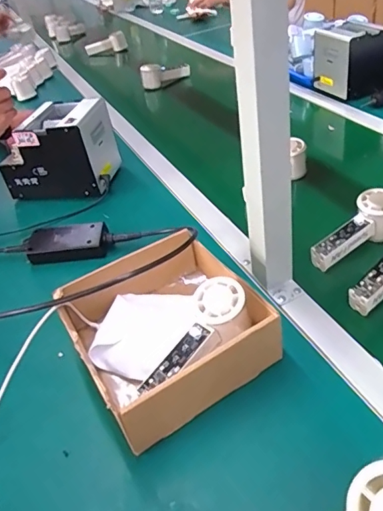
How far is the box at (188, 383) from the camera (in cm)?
51.6
